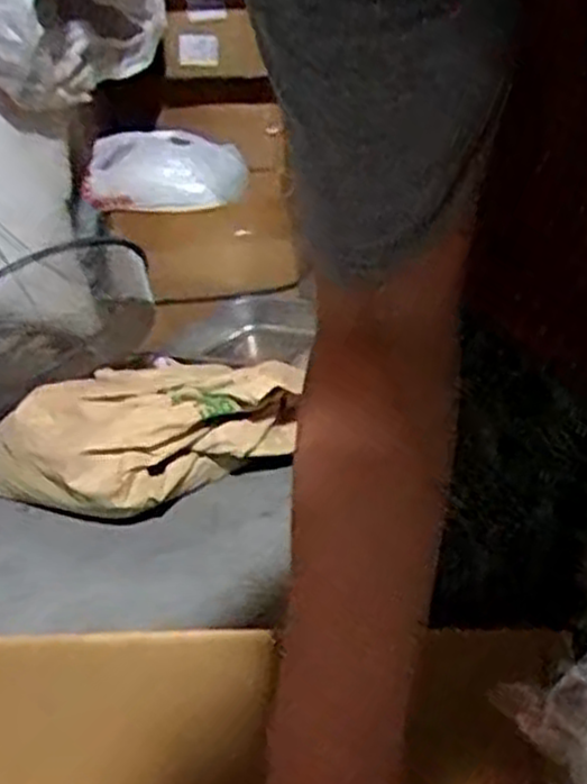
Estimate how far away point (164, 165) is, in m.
1.69
